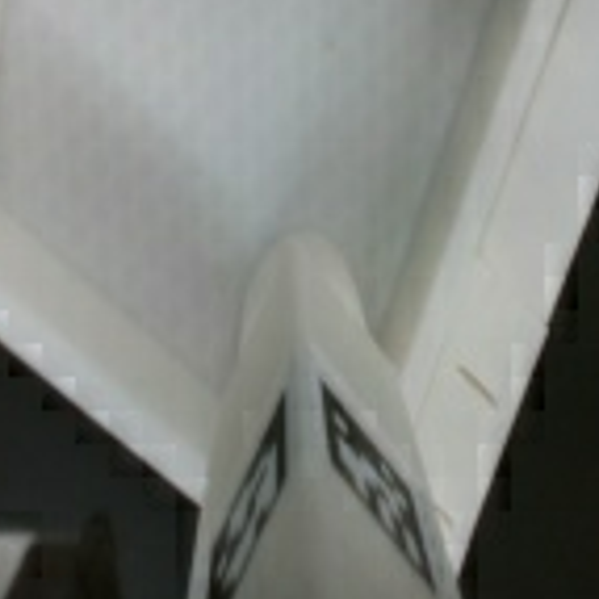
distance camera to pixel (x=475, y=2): 16.9cm
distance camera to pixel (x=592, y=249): 18.2cm
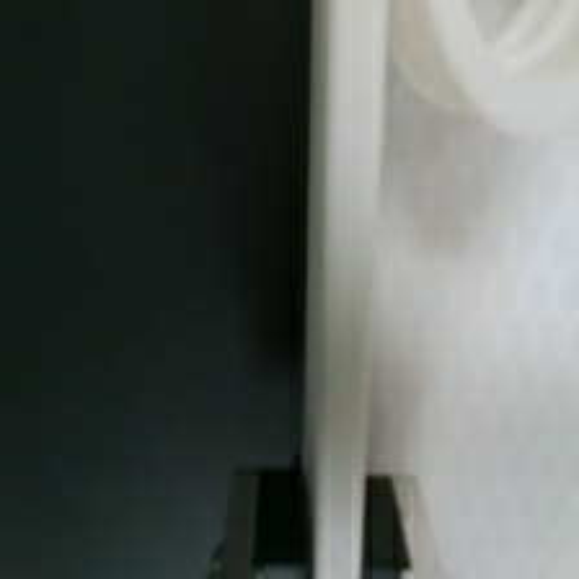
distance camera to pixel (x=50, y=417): 10.9cm
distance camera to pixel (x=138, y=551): 11.6cm
